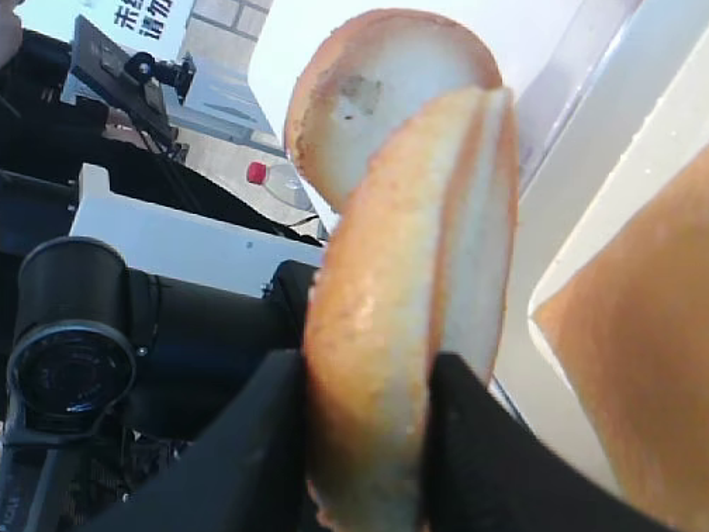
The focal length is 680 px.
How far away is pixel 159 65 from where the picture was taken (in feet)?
4.028

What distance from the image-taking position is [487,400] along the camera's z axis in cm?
9.8

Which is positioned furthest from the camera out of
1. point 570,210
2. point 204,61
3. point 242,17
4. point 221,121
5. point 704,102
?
point 242,17

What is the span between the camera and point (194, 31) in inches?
122.85

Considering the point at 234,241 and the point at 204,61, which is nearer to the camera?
the point at 234,241

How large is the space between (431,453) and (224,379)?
0.336 meters

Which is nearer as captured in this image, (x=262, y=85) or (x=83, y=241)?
(x=83, y=241)

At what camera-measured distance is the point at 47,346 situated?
36.4cm

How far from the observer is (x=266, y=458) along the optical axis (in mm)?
85

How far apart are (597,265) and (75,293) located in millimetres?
301

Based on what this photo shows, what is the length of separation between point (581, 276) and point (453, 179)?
0.321 ft

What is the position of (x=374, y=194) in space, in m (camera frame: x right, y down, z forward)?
(0.003, -0.011, 0.110)

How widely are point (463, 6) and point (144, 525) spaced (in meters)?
0.357

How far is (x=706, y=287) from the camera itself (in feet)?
0.518

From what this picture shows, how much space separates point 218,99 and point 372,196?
1.196m

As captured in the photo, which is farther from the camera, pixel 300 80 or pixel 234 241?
pixel 234 241

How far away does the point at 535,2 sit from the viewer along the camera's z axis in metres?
0.317

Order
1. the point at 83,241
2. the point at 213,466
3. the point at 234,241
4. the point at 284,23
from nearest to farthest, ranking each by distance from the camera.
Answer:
the point at 213,466
the point at 83,241
the point at 284,23
the point at 234,241

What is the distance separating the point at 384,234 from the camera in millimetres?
105

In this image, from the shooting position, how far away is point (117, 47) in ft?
4.213

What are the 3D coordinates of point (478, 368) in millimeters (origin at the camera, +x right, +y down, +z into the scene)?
(26, 21, 142)

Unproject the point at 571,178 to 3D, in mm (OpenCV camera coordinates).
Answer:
(83, -33, 260)

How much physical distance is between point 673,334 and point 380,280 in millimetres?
95
